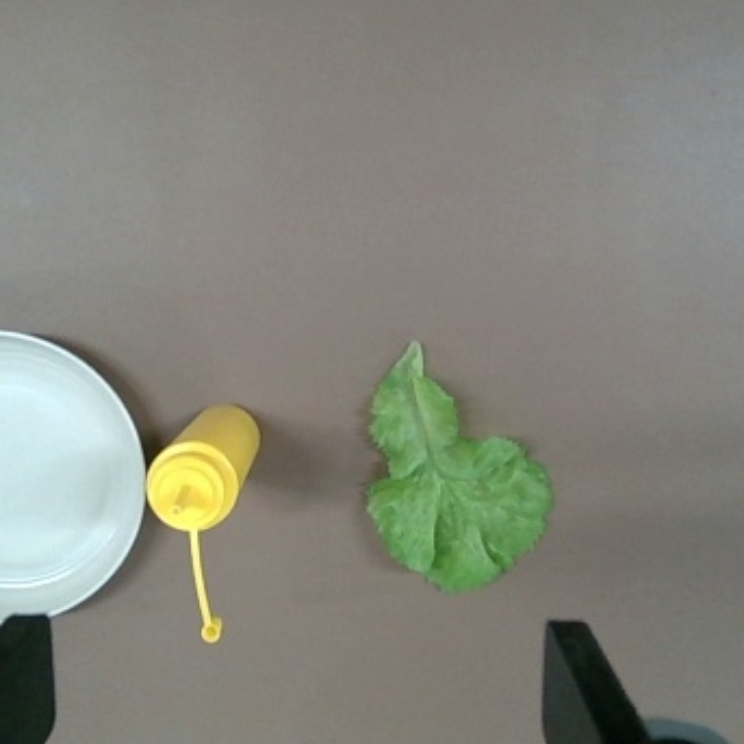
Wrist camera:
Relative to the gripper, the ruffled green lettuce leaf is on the right.
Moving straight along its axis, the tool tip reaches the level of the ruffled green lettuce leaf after 0.396m.
